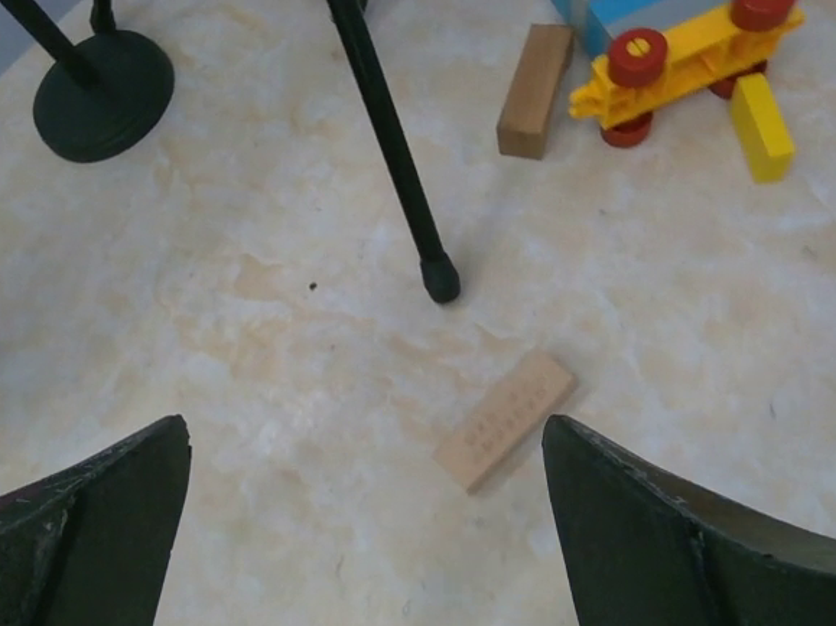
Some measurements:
What is the projected distance from the fingertips to the wooden block along the approach direction? Use cm. Round it. Number only.
Answer:
8
What's the horizontal offset of the wooden block from the tool tip in this view? Use cm. Round it. Number only. Use signs: + is right.
Answer:
6
